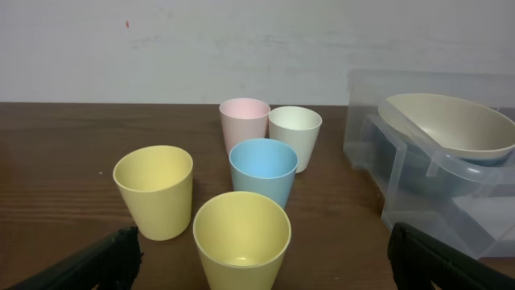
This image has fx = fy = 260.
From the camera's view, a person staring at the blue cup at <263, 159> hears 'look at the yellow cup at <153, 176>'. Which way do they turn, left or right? left
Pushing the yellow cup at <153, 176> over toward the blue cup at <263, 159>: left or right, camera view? right
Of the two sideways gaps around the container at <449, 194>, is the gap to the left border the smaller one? no
